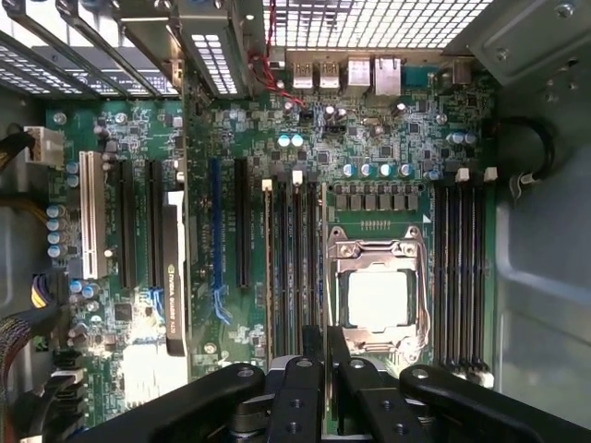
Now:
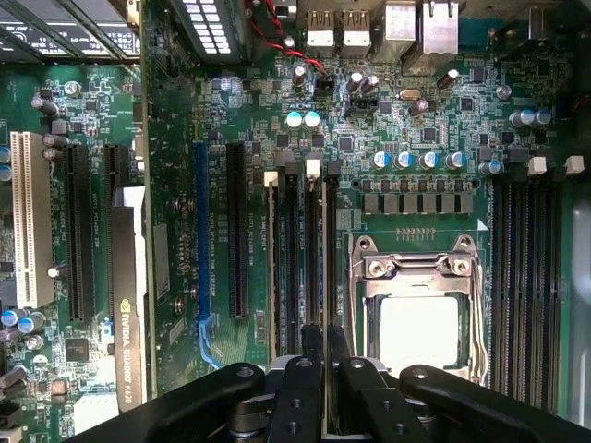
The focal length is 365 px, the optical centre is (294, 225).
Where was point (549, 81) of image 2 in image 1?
[476, 110]
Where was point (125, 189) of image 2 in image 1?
[169, 193]
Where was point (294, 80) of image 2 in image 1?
[284, 111]
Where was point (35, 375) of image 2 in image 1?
[92, 330]
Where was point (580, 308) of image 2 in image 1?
[501, 281]
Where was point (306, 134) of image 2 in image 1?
[293, 151]
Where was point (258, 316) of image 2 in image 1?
[257, 286]
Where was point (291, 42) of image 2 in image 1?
[281, 85]
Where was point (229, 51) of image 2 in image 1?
[236, 91]
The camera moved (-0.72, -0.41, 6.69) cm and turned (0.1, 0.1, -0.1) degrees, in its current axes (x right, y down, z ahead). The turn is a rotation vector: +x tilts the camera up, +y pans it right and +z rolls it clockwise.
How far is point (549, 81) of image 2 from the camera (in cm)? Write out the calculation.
In image 1: (476, 110)
Lens distortion: small
Corrected for the turn = (476, 110) rotated by (-0.1, -0.1, 0.1) degrees = (475, 111)
Parallax in x = 475 - 549 = -74 px
Pixels from centre = 475 - 294 = 181 px
Depth = (focal length * move right - pixels from centre * move ahead) / parallax = (365 * (-0.72) - 181 * 6.69) / (-74) = (-262.8 - 1210.89) / (-74) = -1473.69 / (-74) = 19.9 cm
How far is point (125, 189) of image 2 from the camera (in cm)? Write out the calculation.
In image 1: (169, 193)
Lens distortion: small
Corrected for the turn = (169, 193) rotated by (-0.1, -0.1, 0.1) degrees = (168, 193)
Parallax in x = 168 - 125 = 43 px
Pixels from centre = 168 - 294 = -126 px
Depth = (focal length * move right - pixels from centre * move ahead) / parallax = (365 * (-0.72) - (-126) * 6.69) / 43 = (-262.8 - (-842.94)) / 43 = 580.14 / 43 = 13.5 cm
